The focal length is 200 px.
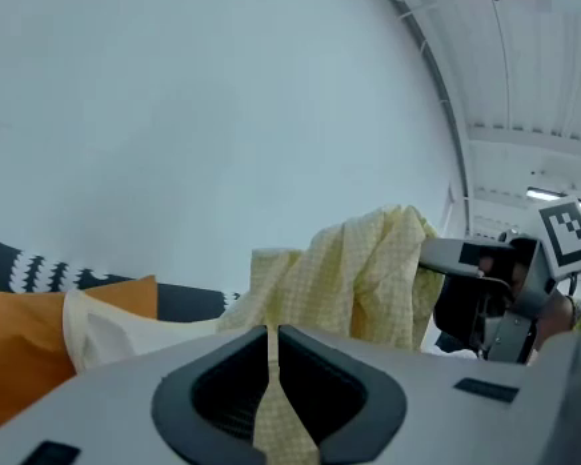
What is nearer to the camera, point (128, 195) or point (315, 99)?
point (128, 195)

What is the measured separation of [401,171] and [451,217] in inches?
122.64

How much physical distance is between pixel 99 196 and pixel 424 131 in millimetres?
1966

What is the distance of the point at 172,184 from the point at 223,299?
36.3 cm

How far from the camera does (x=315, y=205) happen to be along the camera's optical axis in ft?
2.572

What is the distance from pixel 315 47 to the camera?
60.2cm

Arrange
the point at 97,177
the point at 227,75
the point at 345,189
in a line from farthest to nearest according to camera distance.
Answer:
the point at 345,189 > the point at 227,75 > the point at 97,177

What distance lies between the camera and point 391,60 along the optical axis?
0.919 meters

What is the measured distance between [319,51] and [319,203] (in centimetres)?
60.8

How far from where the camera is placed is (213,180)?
0.520 meters

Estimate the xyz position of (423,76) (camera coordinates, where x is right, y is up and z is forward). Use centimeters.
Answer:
(110.1, 125.0, 123.8)

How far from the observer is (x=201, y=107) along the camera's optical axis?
447 millimetres

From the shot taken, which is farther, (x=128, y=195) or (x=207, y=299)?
(x=207, y=299)

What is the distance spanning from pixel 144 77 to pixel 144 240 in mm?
412

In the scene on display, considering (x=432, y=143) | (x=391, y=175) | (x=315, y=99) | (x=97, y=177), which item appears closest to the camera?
(x=97, y=177)

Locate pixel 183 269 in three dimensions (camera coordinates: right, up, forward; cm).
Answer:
(-30.4, -10.8, 52.2)

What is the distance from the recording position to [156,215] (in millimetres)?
447

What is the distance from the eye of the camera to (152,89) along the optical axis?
360mm

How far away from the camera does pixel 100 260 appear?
378 mm

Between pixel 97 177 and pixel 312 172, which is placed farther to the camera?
pixel 312 172

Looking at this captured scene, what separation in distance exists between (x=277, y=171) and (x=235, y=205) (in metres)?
0.185

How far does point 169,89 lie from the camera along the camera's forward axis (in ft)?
1.264

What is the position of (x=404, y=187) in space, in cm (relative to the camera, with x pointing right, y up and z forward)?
(78.1, 30.5, 127.4)
